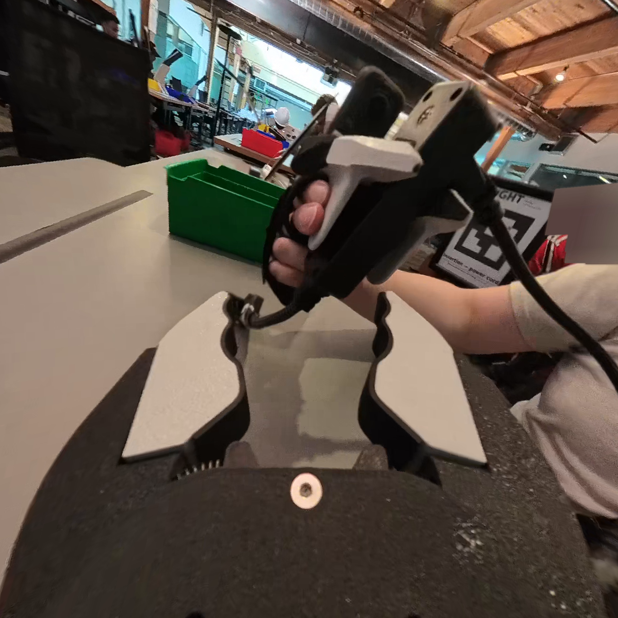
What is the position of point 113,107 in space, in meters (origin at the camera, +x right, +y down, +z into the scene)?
(-0.869, -0.895, 1.152)

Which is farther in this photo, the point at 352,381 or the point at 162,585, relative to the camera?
the point at 352,381

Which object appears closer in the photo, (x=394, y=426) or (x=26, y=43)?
(x=394, y=426)

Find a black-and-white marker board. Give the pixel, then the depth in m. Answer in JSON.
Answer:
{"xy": [484, 240], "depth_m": 0.769}

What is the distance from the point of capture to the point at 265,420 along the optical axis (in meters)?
0.224

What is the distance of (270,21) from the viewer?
4540 millimetres

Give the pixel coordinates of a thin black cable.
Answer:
(277,317)

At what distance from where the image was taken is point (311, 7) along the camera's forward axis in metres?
4.139

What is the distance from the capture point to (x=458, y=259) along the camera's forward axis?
833 millimetres

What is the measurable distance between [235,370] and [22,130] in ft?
5.501

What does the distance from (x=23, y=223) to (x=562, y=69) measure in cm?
726.0

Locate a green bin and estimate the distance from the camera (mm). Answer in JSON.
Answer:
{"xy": [221, 214], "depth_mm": 417}

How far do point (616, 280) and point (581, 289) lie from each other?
0.028 m

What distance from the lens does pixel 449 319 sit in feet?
1.166

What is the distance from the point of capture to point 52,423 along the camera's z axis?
6.65 inches

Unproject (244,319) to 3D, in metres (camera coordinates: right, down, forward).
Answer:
(-0.076, 0.013, 0.306)

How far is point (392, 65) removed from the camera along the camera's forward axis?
15.589ft

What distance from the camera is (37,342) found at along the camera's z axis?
20.8 cm

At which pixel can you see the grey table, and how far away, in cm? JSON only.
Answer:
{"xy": [83, 301], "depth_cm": 25.9}

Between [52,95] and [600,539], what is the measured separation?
1.885 metres

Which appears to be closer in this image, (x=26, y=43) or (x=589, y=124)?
(x=26, y=43)
